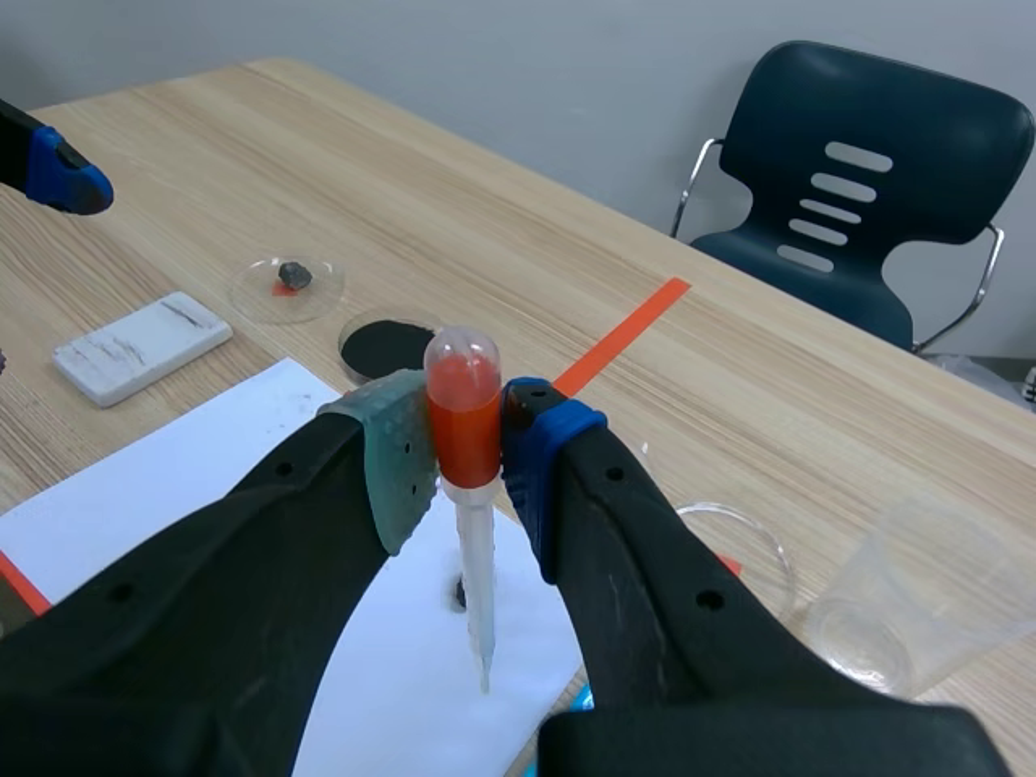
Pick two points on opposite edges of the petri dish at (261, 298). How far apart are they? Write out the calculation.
Real size ≈ 9.1 cm
Edges: (230, 289), (343, 289)
Size in the image = 343 − 230 = 113 px
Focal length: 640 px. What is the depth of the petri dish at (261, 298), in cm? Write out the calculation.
Depth = focal length × real size / size in the image = 640 × 9.1 / 113 = 51.5 cm
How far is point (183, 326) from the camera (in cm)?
46.7
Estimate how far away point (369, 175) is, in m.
0.677
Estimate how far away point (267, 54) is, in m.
1.152
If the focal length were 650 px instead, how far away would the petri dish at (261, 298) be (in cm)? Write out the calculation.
Depth = focal length × real size / size in the image = 650 × 9.1 / 113 = 52.3 cm
